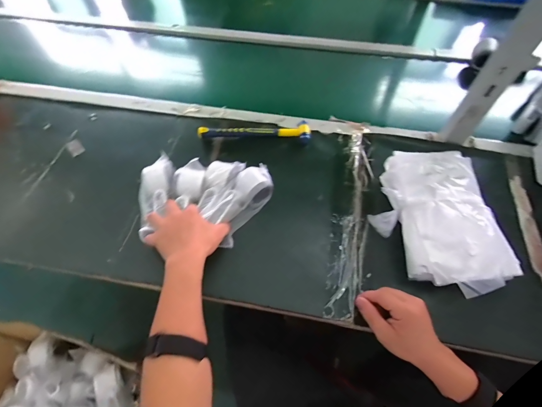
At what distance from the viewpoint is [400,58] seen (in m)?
0.842

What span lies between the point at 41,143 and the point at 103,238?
0.265m

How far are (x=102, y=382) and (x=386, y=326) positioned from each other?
0.594m

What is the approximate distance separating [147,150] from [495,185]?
0.715 meters

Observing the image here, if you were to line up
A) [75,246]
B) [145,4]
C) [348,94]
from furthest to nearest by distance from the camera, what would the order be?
[145,4] → [348,94] → [75,246]

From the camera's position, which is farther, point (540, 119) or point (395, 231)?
point (540, 119)

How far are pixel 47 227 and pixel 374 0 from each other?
1165 millimetres

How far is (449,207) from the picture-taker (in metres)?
0.486

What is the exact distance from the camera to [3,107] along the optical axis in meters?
0.706

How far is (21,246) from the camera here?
0.589m

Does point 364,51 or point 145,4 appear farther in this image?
point 145,4

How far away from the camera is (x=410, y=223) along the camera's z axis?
0.492 meters

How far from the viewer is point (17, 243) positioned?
1.930 feet

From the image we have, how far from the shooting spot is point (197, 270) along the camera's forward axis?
1.341 feet

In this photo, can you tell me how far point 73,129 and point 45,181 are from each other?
150 millimetres

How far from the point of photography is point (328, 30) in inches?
45.48

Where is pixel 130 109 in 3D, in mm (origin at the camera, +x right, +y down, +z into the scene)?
(-344, -230, 714)

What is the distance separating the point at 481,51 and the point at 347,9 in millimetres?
499

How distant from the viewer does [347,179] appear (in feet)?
1.977

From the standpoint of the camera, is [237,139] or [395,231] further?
[237,139]

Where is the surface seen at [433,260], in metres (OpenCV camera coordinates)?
(0.254, 0.089, 0.463)

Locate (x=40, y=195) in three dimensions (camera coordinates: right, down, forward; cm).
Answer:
(-47.6, -1.6, 59.6)

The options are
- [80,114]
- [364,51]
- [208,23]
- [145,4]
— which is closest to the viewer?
[80,114]
